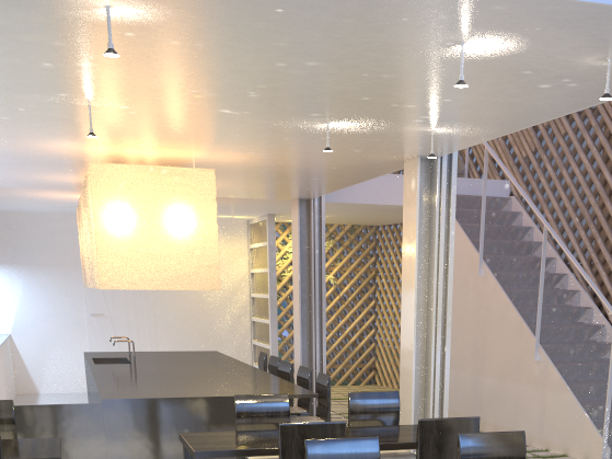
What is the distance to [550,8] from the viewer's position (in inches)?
71.1

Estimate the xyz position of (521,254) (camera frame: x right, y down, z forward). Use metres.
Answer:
(1.23, 0.12, 5.46)

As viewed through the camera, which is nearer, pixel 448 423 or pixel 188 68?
pixel 188 68

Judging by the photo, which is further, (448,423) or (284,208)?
(284,208)

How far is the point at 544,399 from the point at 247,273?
3290 millimetres

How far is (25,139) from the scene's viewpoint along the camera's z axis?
352 centimetres

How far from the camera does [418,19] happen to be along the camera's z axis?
190 centimetres

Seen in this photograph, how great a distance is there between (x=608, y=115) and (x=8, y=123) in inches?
125

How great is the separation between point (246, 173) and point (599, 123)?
2064 millimetres

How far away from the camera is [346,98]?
2.64 m

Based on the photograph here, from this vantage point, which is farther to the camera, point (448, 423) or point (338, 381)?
point (338, 381)

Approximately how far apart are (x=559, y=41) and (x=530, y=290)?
3.16 meters

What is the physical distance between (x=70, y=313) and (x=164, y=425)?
374cm

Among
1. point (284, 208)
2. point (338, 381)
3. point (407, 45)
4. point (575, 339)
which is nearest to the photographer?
point (407, 45)

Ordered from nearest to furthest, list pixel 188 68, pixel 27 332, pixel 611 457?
pixel 188 68 → pixel 611 457 → pixel 27 332

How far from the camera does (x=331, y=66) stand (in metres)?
2.29

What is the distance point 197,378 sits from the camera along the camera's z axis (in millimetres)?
4189

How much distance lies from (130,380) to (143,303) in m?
3.07

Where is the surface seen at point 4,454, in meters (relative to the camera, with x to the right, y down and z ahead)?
(-0.84, 0.59, 2.54)

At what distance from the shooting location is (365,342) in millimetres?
7667

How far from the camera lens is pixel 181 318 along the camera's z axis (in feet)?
23.5

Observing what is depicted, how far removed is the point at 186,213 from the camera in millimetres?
3619

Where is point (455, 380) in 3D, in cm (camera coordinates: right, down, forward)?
(86, 81, 533)
